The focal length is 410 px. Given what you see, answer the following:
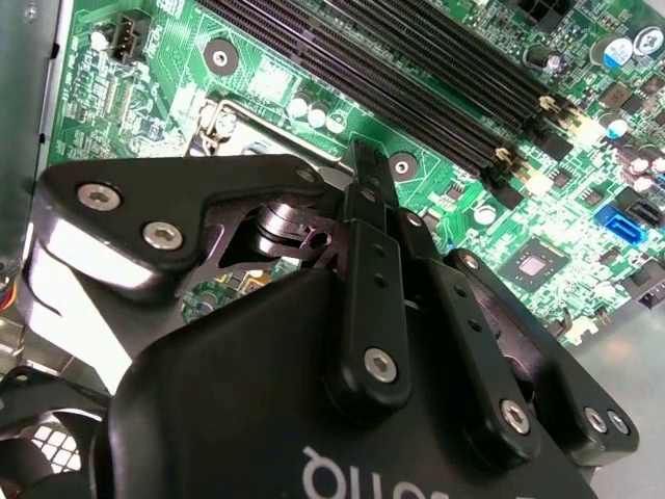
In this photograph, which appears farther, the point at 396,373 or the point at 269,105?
the point at 269,105

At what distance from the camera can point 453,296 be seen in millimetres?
98

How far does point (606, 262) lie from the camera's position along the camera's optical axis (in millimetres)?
169

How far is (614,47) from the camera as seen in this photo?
12.2 centimetres

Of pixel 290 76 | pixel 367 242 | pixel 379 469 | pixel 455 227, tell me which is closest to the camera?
pixel 379 469

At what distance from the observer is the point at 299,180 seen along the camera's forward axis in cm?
11.7

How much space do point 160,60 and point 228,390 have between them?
0.128 metres

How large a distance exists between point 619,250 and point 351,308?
14.4cm

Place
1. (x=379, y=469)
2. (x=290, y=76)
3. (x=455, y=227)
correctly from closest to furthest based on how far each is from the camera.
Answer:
(x=379, y=469), (x=290, y=76), (x=455, y=227)

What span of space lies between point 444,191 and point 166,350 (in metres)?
0.126

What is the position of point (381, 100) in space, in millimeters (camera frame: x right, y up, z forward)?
(17, 50, 139)

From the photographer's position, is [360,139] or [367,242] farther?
[360,139]

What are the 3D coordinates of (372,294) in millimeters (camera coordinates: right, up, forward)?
(9, -10, 84)

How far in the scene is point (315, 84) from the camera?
0.143 meters

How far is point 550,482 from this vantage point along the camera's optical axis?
75mm

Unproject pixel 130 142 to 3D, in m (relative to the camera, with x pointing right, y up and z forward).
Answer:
(-0.079, 0.042, 0.162)

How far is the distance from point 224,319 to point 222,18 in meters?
0.104

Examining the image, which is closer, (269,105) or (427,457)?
(427,457)

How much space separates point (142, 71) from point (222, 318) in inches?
4.60

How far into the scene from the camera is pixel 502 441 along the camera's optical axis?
0.069 m

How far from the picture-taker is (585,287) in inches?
7.01

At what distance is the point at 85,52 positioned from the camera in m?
0.144

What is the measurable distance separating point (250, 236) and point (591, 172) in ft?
0.412
